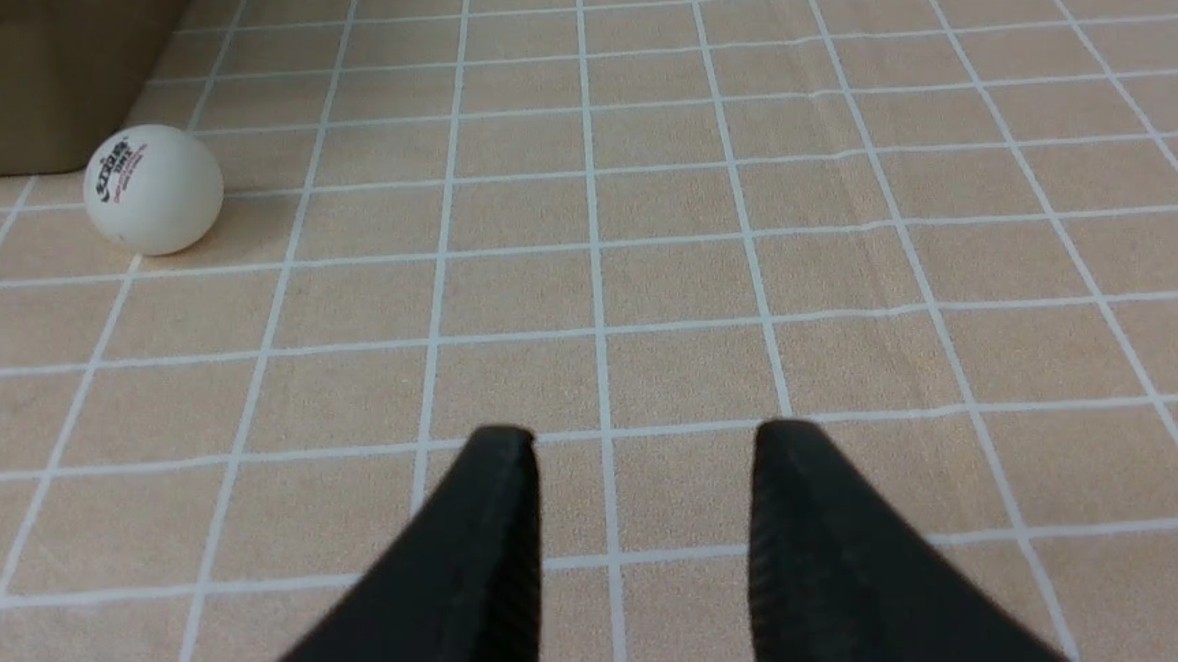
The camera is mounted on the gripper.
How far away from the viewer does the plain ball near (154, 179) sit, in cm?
It's about 36.9 cm away.
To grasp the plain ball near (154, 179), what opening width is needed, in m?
Probably around 0.040 m.
